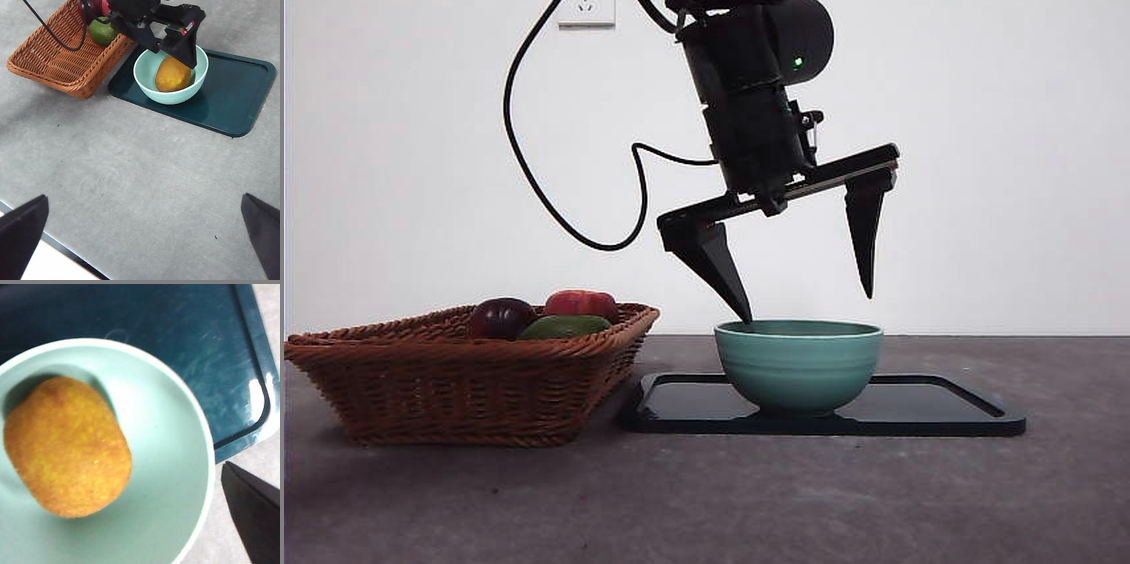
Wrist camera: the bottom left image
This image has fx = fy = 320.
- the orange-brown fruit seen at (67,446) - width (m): 0.052
